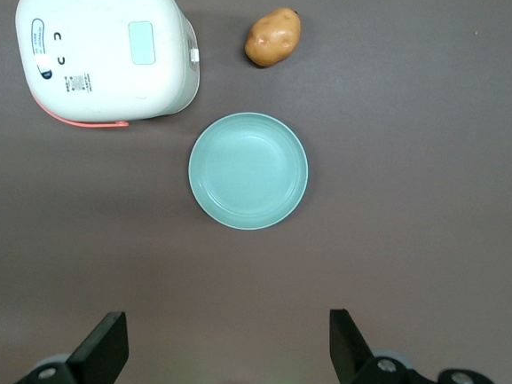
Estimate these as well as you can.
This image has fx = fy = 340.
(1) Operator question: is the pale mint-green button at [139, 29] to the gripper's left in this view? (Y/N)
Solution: Y
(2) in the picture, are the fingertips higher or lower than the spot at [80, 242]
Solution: lower
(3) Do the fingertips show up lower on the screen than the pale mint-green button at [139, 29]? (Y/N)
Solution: Y
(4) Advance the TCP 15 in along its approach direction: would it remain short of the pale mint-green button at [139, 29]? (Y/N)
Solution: N
